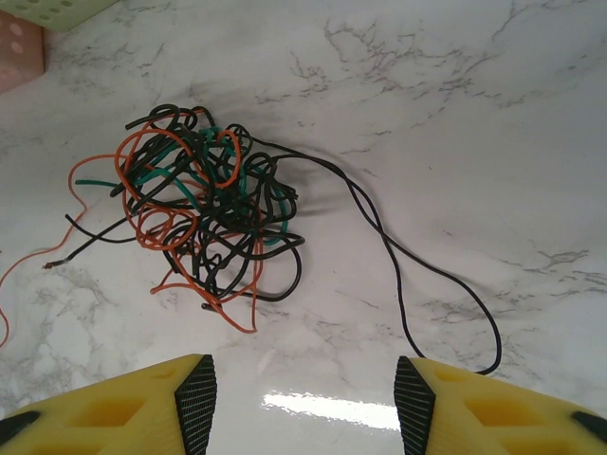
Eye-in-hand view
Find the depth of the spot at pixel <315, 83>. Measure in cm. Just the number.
21.3
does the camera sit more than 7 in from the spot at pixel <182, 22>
Yes.
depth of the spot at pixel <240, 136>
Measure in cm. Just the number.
22.7
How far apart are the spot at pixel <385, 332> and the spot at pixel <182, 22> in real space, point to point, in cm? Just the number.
24.2
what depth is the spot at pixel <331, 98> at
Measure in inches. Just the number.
8.2
